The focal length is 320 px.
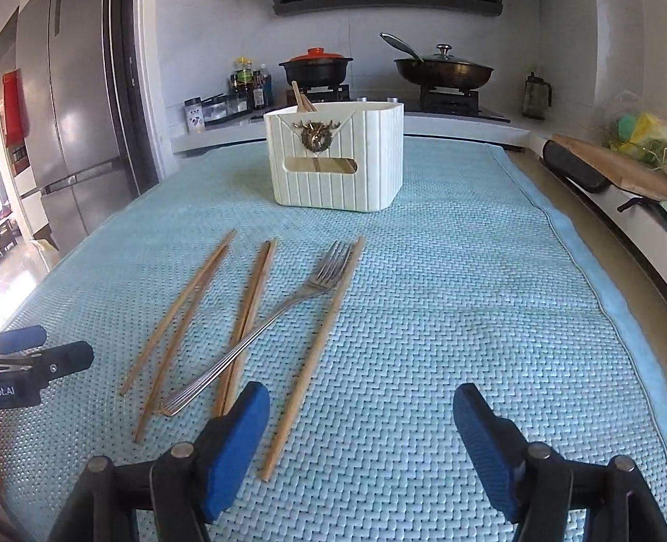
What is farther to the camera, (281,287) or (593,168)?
(593,168)

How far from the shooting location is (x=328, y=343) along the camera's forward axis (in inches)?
8.43

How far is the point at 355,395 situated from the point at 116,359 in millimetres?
197

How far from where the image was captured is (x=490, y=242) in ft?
1.01

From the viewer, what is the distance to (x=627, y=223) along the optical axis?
27.5 cm

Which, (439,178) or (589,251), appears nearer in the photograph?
(589,251)

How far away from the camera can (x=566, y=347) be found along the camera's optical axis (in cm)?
18.2

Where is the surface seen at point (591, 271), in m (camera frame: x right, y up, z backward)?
(0.267, 0.006, -0.254)

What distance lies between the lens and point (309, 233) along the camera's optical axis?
343 mm

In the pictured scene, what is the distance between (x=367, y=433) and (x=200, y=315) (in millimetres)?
165

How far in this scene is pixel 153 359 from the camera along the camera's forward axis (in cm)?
21.0

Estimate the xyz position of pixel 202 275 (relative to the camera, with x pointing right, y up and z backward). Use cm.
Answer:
(-13.0, -0.3, -29.8)

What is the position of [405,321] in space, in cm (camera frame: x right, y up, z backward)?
(5.2, -3.6, -22.3)

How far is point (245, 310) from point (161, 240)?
8.98 inches

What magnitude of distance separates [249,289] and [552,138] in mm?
655

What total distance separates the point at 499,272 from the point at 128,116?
1.03m

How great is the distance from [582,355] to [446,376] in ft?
0.36

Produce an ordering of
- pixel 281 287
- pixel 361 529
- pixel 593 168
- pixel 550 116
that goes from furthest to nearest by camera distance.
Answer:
pixel 550 116
pixel 593 168
pixel 281 287
pixel 361 529

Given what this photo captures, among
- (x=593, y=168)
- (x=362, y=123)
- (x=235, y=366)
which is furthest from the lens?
(x=593, y=168)

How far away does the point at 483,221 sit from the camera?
0.34m

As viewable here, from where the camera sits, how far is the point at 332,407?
0.17 metres

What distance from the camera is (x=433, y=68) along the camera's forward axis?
745 millimetres
